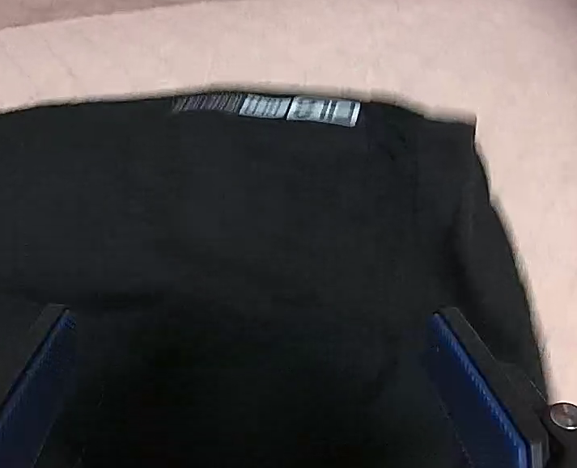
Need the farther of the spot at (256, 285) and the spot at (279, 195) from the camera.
spot at (279, 195)
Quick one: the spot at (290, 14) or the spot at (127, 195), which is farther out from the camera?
spot at (290, 14)
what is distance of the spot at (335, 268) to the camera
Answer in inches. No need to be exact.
9
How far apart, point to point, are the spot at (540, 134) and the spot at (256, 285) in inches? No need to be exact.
9
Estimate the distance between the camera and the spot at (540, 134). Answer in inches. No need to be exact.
12
